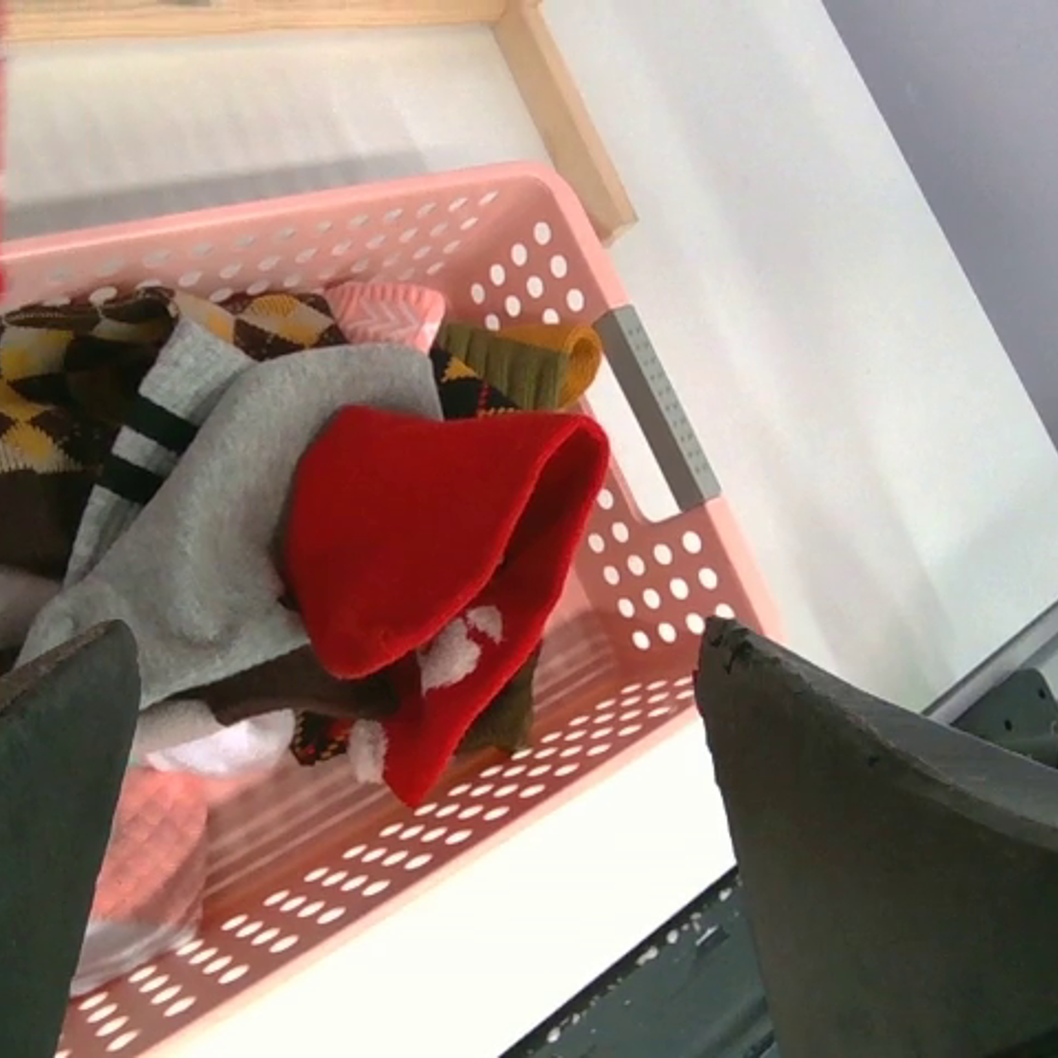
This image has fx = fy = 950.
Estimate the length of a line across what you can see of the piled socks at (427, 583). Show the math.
Actual size ~ 8.0 cm
Endpoints: (288, 529), (545, 629)
Apparent size = sqrt((545 - 288)**2 + (629 - 529)**2) = 276 px
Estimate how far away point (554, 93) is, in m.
0.47
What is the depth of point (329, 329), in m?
0.33
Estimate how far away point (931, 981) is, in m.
0.08
